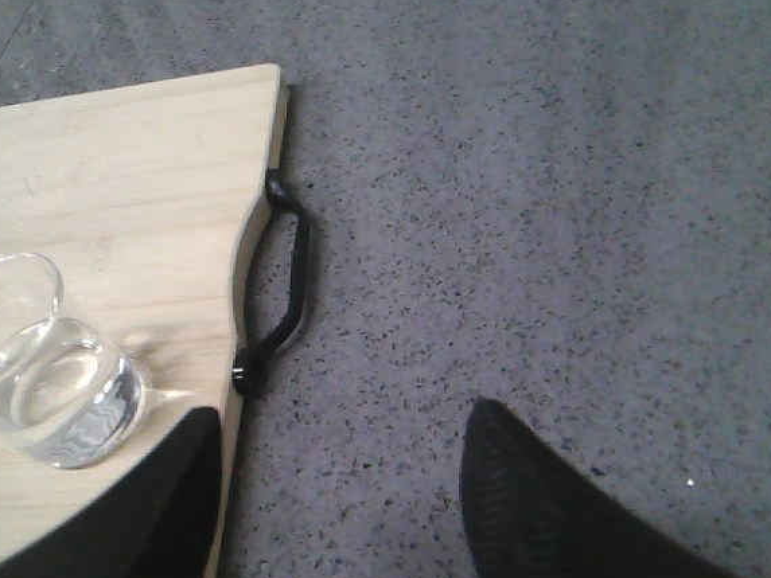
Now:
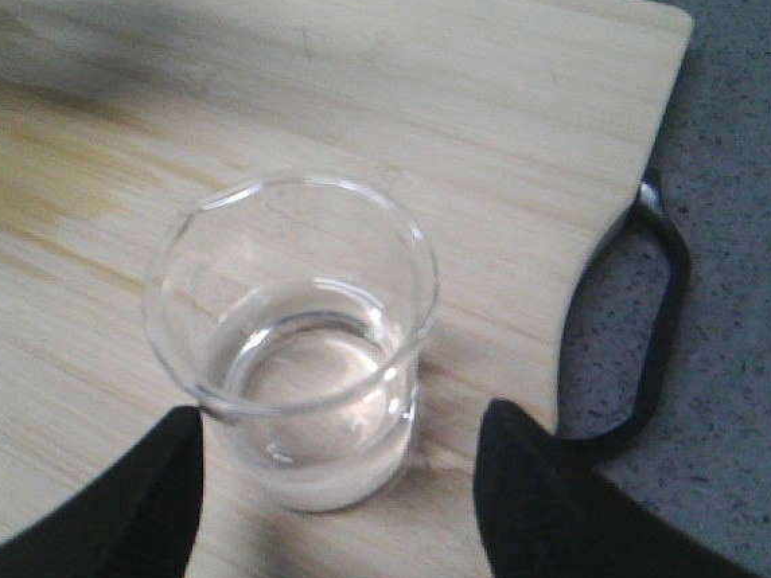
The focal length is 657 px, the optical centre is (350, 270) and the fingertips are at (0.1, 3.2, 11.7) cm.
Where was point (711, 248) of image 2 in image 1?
[330, 200]
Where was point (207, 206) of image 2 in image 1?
out of view
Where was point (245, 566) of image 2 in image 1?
[53, 504]
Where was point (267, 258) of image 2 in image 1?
out of view
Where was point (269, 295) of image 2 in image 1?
[5, 352]
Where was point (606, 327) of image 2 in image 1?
[276, 275]
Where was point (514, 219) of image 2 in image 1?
[190, 235]
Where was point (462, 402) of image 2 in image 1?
[177, 355]
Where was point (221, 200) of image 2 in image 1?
out of view
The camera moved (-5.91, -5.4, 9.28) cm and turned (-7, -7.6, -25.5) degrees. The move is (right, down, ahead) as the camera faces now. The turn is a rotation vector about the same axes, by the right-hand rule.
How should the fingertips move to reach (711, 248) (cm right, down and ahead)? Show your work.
Match in image 1: (330, 200)
Lens distortion: small
Without the rotation = (330, 200) rotated by (7, 7.6, 25.5) degrees = (466, 137)
Parallax in x = 466 - 711 = -245 px
Pixels from centre = 466 - 350 = 116 px
Depth = (focal length * move right - pixels from centre * move ahead) / parallax = (657 * (-5.91) - 116 * 9.28) / (-245) = (-3882.87 - 1076.48) / (-245) = -4959.35 / (-245) = 20.2 cm
Right of the camera ≈ 10.9 cm
Down from the camera ≈ -0.7 cm
Offset = (right, down, depth) - fingertips = (10.9, -0.7, 20.2) - (0.1, 3.2, 11.7) = (10.8, -3.9, 8.5) cm
Would the fingertips close on that exact spot? no
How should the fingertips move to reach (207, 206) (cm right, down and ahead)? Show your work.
Match in image 1: out of view, so can't triangulate
Depth ≈ 12.4 cm
Right of the camera = (x - centre x) * depth / focal length = (207 - 350) * 12.4 / 657 = -2.7 cm
Down from the camera = (y - centre y) * depth / focal length = (206 - 270) * 12.4 / 657 = -1.2 cm
Offset = (right, down, depth) - fingertips = (-2.7, -1.2, 12.4) - (0.1, 3.2, 11.7) = (-2.8, -4.4, 0.7) cm
Would the fingertips close on that exact spot? no
